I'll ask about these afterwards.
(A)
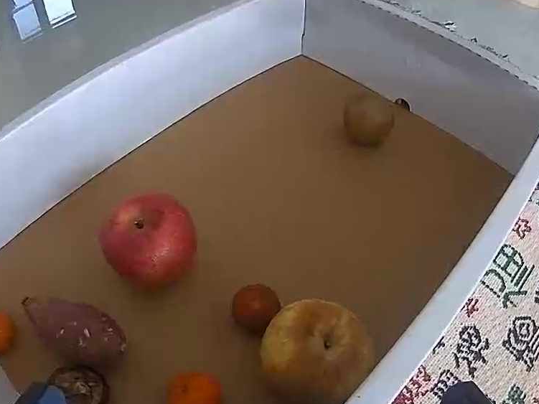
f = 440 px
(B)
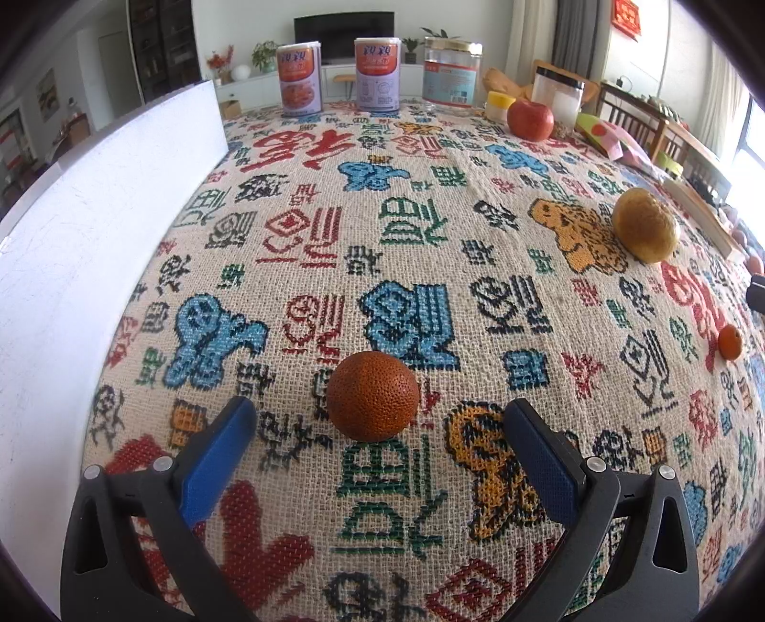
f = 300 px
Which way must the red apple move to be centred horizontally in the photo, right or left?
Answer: left
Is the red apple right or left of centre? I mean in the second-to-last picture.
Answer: left
